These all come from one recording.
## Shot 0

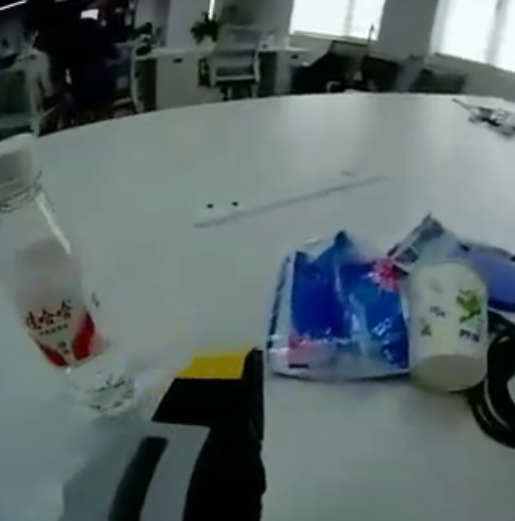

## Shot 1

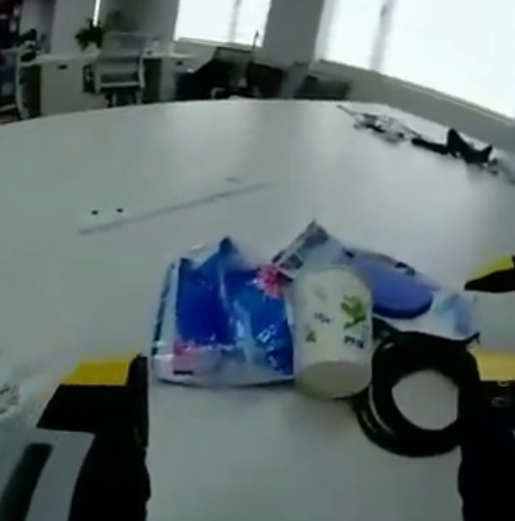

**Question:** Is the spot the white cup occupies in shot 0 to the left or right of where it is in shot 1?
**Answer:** right

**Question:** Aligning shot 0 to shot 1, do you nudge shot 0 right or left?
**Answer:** left

